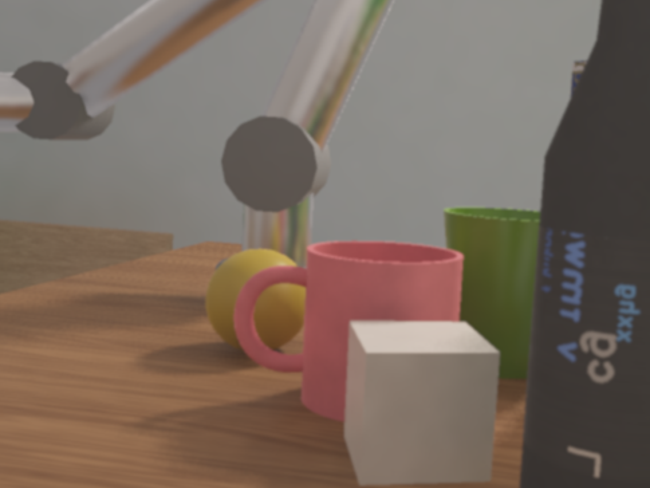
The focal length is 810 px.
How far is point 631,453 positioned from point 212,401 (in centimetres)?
24.6

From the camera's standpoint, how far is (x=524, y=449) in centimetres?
27.2

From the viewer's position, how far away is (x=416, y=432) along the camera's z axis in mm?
331

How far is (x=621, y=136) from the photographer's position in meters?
0.235

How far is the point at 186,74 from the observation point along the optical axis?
2.819 metres

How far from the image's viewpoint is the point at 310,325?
16.56 inches

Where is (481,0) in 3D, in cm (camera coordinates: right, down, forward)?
(52.5, -81.4, 267.0)

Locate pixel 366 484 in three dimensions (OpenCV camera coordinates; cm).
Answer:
(1.7, 9.9, 33.2)

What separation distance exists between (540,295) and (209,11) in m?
0.530

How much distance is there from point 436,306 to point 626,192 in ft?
0.584

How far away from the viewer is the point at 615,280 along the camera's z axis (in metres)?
0.237

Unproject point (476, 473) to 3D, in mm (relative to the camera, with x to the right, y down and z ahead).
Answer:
(64, 97, 336)

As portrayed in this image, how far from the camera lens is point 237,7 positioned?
2.330 feet

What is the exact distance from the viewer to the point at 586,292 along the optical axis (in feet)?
0.796

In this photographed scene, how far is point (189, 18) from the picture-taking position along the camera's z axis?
2.364ft
